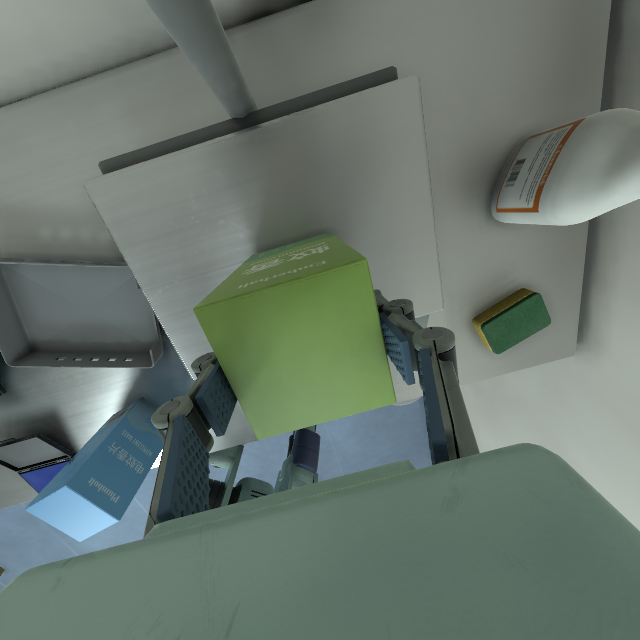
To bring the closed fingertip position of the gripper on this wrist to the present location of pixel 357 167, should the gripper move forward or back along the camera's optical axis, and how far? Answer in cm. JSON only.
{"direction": "forward", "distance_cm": 8.4}

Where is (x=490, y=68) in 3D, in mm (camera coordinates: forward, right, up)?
(316, 202, 298)

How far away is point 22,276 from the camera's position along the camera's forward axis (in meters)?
0.37

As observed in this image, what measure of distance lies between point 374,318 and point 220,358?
0.08m

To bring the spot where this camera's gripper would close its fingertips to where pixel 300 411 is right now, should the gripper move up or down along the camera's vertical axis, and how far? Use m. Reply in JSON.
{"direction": "down", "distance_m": 0.040}

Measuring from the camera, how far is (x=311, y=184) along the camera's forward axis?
0.26 metres

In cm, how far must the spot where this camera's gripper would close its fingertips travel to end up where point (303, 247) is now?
8.0

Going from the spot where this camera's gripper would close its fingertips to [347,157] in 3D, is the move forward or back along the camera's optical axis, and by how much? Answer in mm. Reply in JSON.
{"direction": "forward", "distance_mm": 80}

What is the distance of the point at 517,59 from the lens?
12.39 inches

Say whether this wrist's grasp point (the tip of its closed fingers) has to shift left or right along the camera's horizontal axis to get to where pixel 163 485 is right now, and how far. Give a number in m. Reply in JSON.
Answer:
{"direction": "left", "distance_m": 0.036}

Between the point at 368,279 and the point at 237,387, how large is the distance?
0.09 m

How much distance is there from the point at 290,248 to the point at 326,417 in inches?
5.67

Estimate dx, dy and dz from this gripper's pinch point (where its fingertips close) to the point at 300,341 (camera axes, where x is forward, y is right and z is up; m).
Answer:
(-0.038, 0.000, 0.000)

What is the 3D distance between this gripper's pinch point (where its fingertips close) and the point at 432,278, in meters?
0.20

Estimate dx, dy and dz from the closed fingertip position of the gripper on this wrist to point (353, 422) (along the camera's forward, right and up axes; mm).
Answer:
(1507, 219, -633)

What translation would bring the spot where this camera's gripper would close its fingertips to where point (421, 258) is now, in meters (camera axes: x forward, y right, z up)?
(0.120, 0.119, 0.077)

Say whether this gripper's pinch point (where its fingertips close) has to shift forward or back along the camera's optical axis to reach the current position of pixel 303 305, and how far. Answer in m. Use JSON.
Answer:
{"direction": "back", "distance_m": 0.045}

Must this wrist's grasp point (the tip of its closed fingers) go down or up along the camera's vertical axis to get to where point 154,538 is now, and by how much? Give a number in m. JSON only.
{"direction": "down", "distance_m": 0.026}

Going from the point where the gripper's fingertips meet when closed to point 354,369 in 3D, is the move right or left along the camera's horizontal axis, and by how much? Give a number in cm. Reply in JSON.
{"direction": "right", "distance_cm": 2.7}

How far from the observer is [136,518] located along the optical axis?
6.160 feet
